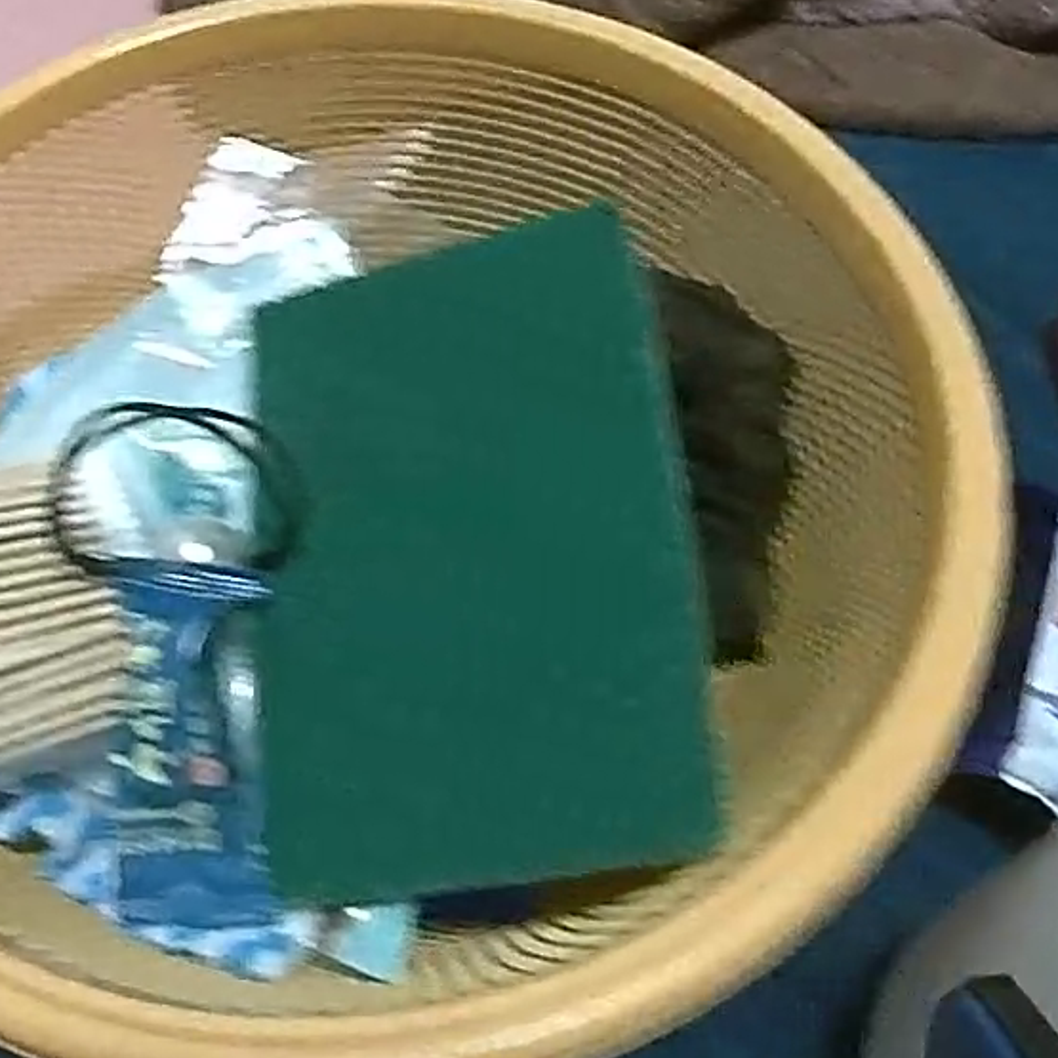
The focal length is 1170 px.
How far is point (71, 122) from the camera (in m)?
0.28
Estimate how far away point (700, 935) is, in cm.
17.5
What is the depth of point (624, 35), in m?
0.28
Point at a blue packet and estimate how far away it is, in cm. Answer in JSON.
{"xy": [176, 773], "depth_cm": 23.9}
